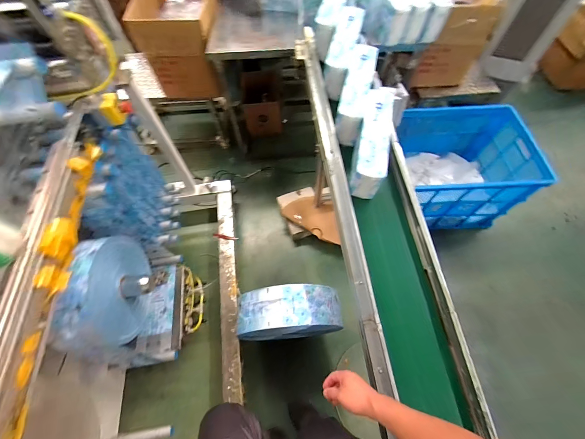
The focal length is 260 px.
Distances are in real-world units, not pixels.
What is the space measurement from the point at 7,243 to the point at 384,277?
0.96 meters

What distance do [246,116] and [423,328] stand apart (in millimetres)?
1944

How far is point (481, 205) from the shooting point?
4.955 feet

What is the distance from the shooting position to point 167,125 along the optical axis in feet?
6.53

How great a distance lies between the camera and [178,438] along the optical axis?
1223 mm

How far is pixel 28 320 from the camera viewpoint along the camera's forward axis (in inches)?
20.91

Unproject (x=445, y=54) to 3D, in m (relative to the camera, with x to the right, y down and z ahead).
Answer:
(0.860, -0.925, 1.452)

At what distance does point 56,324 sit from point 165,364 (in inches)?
31.09

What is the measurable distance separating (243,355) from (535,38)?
239.9 centimetres

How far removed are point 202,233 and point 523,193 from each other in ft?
5.99

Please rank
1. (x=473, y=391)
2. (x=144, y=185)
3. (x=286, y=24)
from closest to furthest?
(x=473, y=391) < (x=144, y=185) < (x=286, y=24)

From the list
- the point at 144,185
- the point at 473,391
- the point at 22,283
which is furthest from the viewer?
the point at 144,185

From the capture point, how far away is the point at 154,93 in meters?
1.73

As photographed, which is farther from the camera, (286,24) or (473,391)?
(286,24)

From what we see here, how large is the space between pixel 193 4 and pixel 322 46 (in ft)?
3.66

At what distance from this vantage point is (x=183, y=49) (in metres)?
1.58

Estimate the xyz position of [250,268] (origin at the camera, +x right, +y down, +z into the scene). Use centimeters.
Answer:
(-26.2, 30.4, 162.1)

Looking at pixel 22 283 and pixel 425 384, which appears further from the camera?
pixel 425 384

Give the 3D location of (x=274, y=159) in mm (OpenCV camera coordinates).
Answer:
(-140, -482, 2080)

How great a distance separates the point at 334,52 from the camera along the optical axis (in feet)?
3.18

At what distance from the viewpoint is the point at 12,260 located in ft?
1.72

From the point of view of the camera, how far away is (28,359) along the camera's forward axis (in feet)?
1.62

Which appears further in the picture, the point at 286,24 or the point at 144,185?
the point at 286,24
